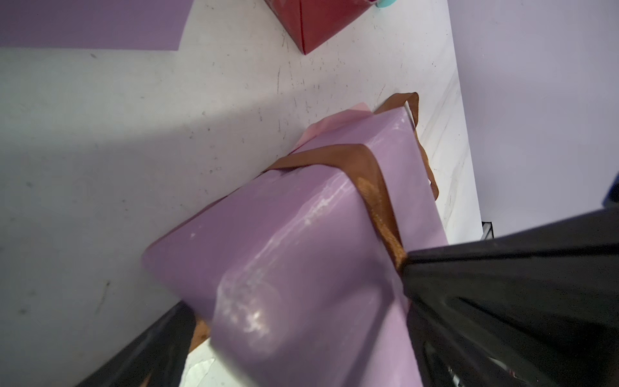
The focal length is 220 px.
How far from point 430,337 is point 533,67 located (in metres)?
0.616

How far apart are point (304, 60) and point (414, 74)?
0.745ft

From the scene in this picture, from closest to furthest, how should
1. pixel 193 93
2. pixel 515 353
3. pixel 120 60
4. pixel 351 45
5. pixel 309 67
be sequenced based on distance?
1. pixel 515 353
2. pixel 120 60
3. pixel 193 93
4. pixel 309 67
5. pixel 351 45

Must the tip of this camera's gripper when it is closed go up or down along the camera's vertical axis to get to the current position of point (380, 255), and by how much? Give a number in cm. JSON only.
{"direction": "up", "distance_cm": 2.4}

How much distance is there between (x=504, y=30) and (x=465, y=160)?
0.871ft

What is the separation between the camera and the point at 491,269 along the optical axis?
0.239 feet

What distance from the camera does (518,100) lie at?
1.522 ft

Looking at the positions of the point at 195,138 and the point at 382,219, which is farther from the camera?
the point at 195,138

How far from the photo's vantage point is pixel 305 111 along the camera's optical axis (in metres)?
0.180

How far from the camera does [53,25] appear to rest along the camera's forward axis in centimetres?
9.2

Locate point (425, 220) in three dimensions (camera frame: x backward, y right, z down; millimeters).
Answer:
(-126, 71, 16)

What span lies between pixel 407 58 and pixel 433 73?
3.82 inches

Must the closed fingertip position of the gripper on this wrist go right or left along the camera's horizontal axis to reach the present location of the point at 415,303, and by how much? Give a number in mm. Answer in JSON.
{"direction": "right", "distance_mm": 47}

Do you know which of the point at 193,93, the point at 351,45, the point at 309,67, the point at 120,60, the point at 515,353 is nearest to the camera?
the point at 515,353

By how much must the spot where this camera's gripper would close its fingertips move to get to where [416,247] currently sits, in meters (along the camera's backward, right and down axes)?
(-0.021, 0.059, -0.022)

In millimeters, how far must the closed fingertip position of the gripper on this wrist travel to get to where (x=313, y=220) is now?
47

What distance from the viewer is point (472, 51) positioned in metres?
0.496

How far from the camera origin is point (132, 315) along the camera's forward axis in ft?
0.336

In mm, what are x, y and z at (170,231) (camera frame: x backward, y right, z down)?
(-113, -70, 20)

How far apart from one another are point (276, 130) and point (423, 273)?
0.124 meters

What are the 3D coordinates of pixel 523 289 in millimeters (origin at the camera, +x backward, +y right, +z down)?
(-67, 68, 28)

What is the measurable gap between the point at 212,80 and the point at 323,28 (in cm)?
8.5

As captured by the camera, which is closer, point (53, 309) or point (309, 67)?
point (53, 309)

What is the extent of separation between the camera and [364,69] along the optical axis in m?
0.241

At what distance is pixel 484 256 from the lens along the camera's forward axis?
0.079 meters

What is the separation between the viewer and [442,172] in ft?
1.220

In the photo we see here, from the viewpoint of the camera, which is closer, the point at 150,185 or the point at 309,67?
the point at 150,185
